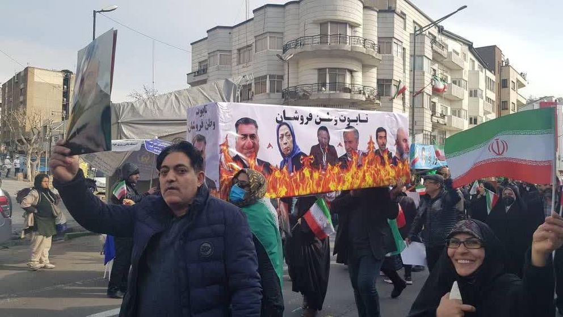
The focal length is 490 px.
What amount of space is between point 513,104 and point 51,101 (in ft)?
225

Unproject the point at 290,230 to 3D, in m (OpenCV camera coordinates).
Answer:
(0.11, 0.86, 5.80)

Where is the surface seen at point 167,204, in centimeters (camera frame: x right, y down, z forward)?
(-60, 24, 255)

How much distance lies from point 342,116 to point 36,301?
4.63m

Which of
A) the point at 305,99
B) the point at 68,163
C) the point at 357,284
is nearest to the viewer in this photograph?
the point at 68,163

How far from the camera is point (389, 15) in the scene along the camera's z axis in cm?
3644

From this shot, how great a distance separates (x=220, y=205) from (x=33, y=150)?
38927 millimetres

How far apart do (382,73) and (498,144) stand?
33861 mm

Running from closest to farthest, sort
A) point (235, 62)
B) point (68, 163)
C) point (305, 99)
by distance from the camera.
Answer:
point (68, 163) < point (305, 99) < point (235, 62)

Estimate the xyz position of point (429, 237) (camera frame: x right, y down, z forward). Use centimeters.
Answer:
(189, 101, 621)

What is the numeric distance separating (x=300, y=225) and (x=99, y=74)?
3998mm

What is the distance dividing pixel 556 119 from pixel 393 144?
3.18 meters

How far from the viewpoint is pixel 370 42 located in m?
34.7

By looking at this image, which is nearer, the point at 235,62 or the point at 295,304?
the point at 295,304

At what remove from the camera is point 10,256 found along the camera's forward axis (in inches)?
376

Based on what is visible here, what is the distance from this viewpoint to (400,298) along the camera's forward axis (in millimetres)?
6684

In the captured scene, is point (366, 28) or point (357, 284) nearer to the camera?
point (357, 284)

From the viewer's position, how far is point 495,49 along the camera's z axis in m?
63.4

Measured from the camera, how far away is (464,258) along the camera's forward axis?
7.94ft

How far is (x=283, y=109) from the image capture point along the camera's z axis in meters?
5.30

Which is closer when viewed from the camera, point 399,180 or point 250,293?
point 250,293

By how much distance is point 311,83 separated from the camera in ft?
109

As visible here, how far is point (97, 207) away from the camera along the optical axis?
2467 mm
